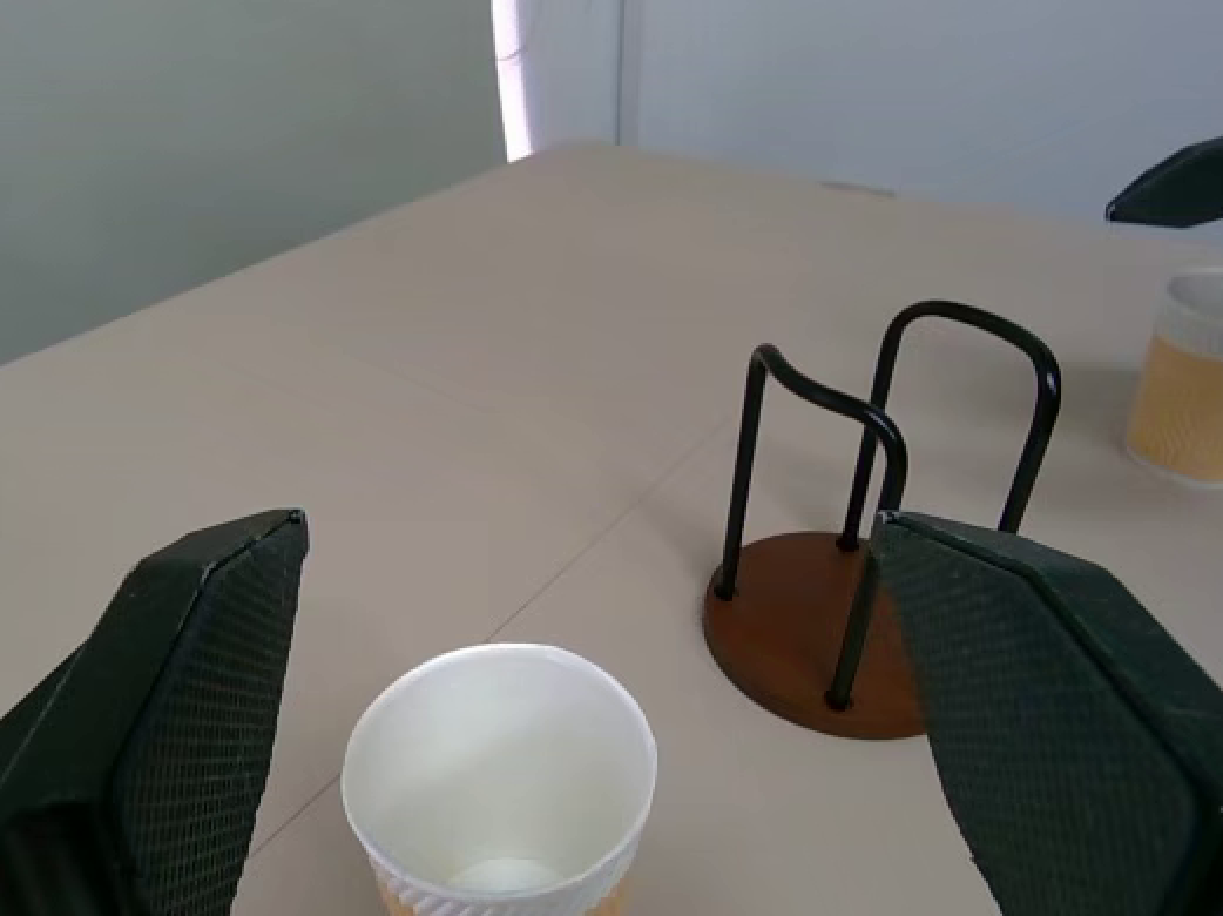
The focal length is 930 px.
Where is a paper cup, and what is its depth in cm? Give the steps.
Position in the image: (1184, 419)
Edges: (1183, 275), (1183, 480)
Apparent size = 480 - 275 = 205 px
Physical size: about 9.0 cm
Distance = focal length * physical size / apparent size = 930 * 9.0 / 205 = 40.8 cm
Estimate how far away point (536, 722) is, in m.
0.243
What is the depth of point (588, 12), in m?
1.080
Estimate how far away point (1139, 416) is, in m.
0.416
